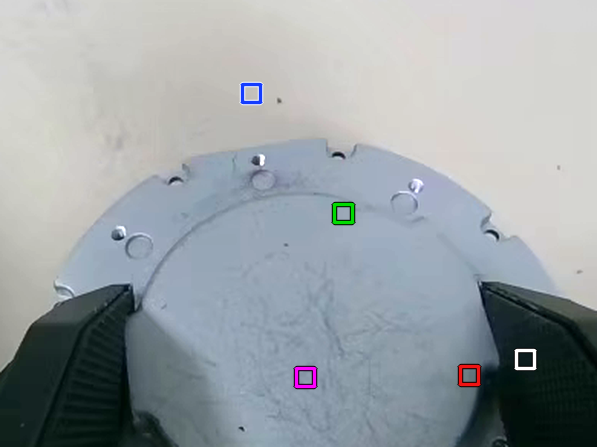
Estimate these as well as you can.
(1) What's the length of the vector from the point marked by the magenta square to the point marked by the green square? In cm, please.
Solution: 2.9
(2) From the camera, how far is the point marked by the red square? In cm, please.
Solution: 9.1
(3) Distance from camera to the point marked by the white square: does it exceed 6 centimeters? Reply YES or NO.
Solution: YES.
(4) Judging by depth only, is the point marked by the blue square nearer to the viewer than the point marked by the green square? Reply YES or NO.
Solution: NO.
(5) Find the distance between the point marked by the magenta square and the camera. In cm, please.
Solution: 8.9
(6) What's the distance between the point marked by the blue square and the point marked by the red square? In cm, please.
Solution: 11.3
